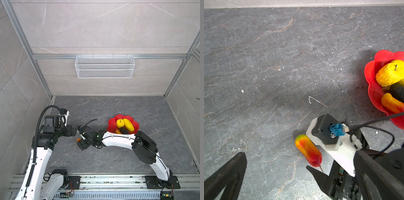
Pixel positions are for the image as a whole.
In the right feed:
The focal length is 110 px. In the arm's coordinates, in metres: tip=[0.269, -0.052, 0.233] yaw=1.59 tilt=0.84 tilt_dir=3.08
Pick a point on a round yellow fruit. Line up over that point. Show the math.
Round yellow fruit: at (388, 76)
Where the gripper would land: (292, 148)
Gap right in the picture ≈ 0.297 m
Gap up in the picture ≈ 0.190 m
Picture right, in the arm's axes = (cos(yaw), sin(yaw)) = (cos(1.59), sin(1.59)) = (-0.019, 1.000)
Picture up, in the arm's axes = (-sin(yaw), cos(yaw)) = (-1.000, -0.019)
Move = gap right × picture right + gap up × picture up = 0.297 × (-0.019, 1.000) + 0.190 × (-1.000, -0.019) = (-0.196, 0.293) m
Target = tip + move = (0.269, -0.052) + (-0.196, 0.293) = (0.073, 0.241) m
Distance to move = √((-0.196)² + 0.293²) = 0.353 m
Lined up already (within 0.02 m)? 0.353 ≥ 0.02, so no
